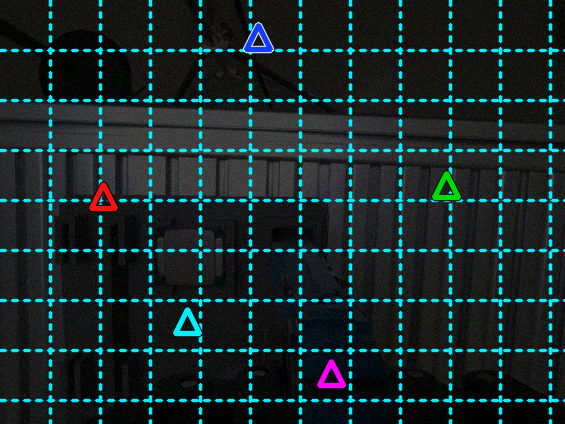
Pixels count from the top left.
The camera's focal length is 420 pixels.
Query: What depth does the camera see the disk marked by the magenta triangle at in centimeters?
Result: ~10.6 cm
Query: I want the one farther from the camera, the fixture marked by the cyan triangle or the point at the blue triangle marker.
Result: the point at the blue triangle marker
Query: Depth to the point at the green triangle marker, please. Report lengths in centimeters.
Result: ~33.7 cm
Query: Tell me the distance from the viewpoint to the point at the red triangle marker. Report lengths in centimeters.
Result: ~31.7 cm
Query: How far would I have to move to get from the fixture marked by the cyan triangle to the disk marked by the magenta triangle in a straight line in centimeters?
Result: ~23.5 cm
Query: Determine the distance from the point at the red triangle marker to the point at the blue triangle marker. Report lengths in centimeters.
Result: ~94.9 cm
